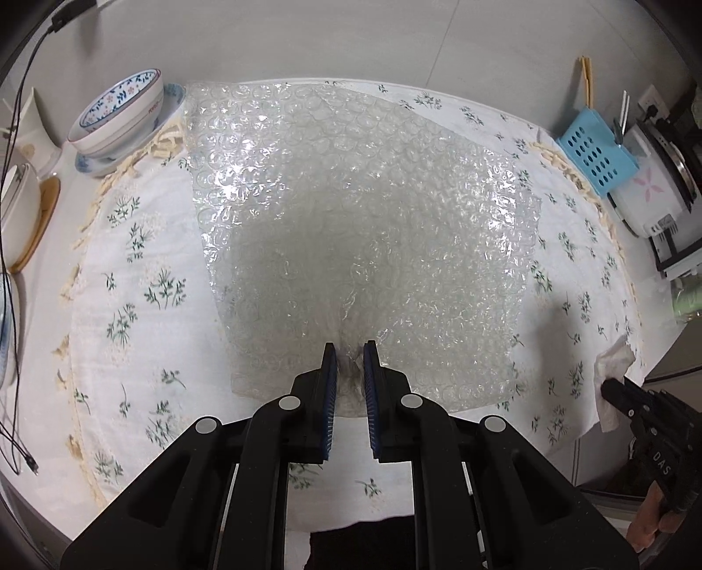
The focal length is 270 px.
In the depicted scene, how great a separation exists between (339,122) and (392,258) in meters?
0.077

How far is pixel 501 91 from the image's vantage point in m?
0.334

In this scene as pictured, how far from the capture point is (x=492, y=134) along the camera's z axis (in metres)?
0.338

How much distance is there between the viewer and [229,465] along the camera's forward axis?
6.1cm

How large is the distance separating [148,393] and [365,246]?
217 millimetres

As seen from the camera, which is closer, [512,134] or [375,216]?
[375,216]

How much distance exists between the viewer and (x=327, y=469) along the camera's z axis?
0.579 feet

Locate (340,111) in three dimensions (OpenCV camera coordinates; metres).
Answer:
(-0.004, -0.093, 0.120)

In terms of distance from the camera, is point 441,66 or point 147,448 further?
point 441,66

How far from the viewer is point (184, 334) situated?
195 mm

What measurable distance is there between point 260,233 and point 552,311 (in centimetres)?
31.0

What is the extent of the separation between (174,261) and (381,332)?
0.200 meters

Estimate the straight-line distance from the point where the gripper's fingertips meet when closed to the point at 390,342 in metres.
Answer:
0.023

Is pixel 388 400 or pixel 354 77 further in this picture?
pixel 354 77

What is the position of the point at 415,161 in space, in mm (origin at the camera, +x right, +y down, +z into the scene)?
(37, -70, 134)

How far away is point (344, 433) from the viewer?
188 mm

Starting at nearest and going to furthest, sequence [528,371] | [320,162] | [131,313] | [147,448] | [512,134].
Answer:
1. [320,162]
2. [147,448]
3. [131,313]
4. [528,371]
5. [512,134]

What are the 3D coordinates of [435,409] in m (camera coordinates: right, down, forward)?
(0.025, 0.035, 0.070)

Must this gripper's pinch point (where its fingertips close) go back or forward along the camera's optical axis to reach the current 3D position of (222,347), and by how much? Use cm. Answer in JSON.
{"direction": "forward", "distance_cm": 6.6}

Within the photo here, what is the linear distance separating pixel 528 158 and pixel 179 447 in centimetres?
51.3

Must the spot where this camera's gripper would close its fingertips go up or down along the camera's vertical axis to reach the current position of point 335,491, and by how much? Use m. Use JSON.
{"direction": "down", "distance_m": 0.128}

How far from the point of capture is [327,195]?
12.5cm

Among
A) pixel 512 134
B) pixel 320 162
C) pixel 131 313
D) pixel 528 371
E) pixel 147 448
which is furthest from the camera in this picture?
pixel 512 134

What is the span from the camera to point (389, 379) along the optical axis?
3.44 inches

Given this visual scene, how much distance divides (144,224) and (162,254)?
51 mm

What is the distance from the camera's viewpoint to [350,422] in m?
0.191

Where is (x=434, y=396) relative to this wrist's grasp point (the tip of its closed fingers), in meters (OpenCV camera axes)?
(0.048, 0.025, 0.006)
